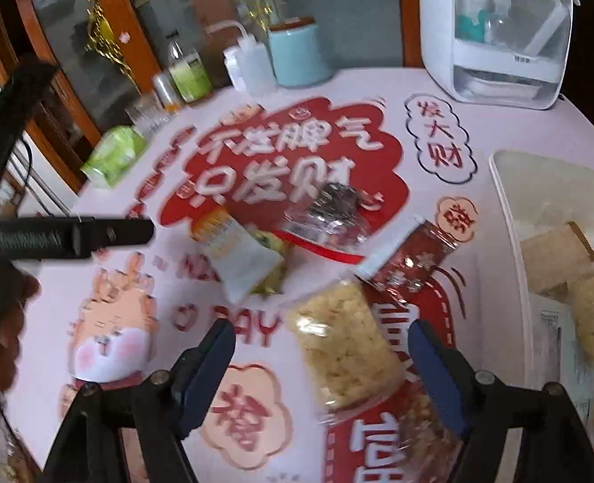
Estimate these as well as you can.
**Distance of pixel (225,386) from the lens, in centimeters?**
Pixel (225,386) sits about 20.2cm away.

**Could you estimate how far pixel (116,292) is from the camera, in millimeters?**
Estimated at 295mm.

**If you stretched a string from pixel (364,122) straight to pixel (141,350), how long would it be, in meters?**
About 0.407m.

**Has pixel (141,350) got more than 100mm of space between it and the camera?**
Yep

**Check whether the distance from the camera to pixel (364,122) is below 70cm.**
Yep

